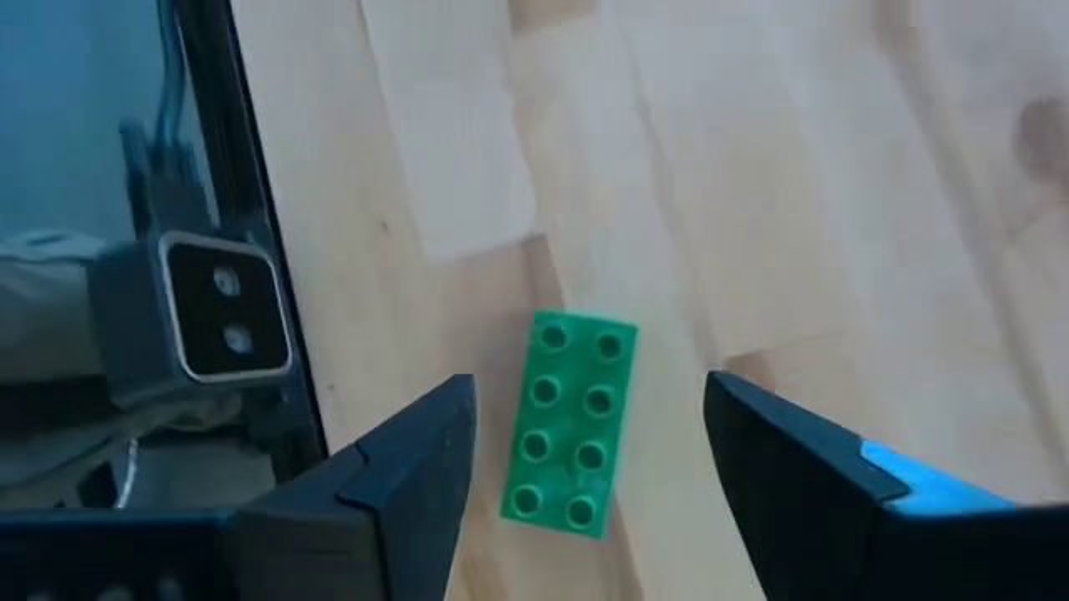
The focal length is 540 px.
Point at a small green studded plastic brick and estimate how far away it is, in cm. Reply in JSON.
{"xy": [568, 423], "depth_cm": 15.9}
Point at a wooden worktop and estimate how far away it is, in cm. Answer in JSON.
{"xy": [802, 199], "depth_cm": 17.4}
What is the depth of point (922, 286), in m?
0.167
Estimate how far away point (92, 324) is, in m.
0.161
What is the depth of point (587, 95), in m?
0.187
